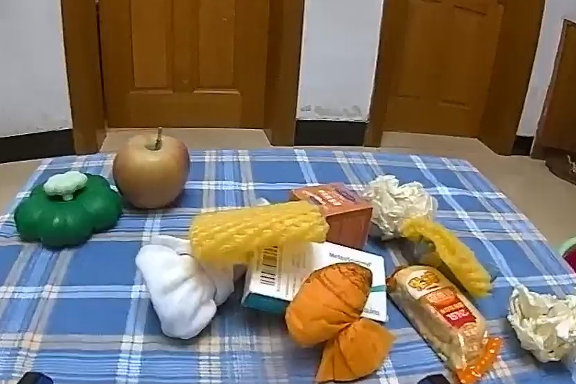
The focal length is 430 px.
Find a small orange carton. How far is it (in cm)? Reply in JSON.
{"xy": [348, 213], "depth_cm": 29.3}
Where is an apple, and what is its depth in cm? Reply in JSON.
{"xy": [153, 164], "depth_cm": 34.1}
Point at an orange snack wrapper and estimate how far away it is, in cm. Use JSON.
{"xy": [421, 291], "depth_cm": 26.1}
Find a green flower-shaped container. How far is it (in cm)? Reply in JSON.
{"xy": [61, 223], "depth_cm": 31.2}
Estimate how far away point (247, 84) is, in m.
1.872
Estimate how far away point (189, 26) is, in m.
1.710
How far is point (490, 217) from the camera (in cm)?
38.6
